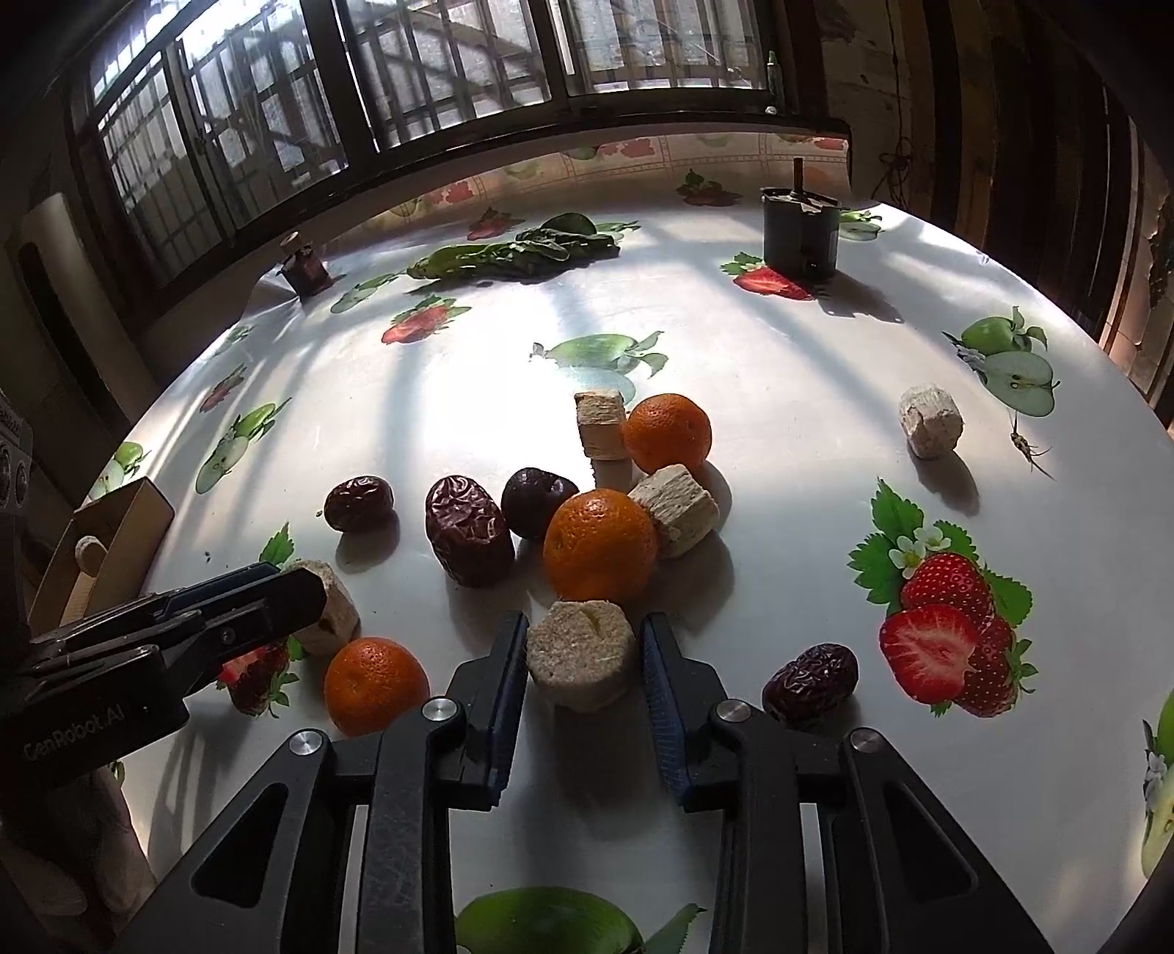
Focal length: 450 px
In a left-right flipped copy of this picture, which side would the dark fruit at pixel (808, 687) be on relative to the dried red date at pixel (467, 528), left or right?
Left.
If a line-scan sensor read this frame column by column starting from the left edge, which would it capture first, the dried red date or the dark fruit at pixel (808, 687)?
The dried red date.
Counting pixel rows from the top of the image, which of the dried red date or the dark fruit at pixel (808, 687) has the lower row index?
The dried red date.
